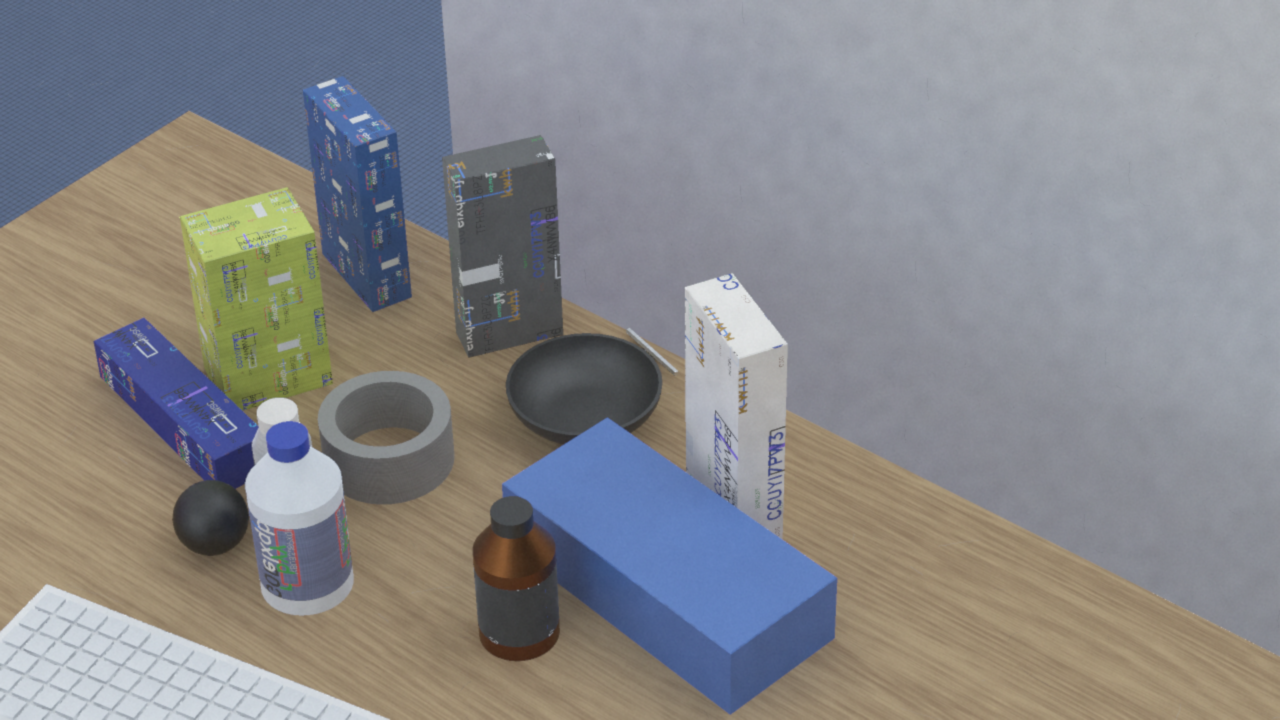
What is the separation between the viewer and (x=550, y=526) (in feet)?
6.243

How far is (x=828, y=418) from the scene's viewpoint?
8.608ft

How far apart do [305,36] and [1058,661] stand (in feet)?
7.001

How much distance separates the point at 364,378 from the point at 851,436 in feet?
2.347

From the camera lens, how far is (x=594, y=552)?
73.69 inches

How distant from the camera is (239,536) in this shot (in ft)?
6.385

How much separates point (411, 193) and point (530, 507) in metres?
1.665

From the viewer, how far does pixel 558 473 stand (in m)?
1.936

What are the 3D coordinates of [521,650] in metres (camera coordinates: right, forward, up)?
(-0.085, 1.870, -0.208)

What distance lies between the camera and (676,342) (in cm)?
271.8

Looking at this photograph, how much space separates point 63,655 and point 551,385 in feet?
1.493

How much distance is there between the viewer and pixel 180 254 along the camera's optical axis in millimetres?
2250

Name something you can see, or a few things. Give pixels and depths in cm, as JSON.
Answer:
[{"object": "bottle", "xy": [299, 524], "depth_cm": 185.7}, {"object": "box", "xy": [504, 245], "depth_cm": 207.7}]

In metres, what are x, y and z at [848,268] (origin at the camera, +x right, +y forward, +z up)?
(0.199, 2.488, 0.087)

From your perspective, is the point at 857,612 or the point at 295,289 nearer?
the point at 857,612

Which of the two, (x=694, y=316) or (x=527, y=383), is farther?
(x=527, y=383)

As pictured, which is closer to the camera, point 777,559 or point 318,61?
point 777,559

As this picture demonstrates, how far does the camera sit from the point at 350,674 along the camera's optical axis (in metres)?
1.870
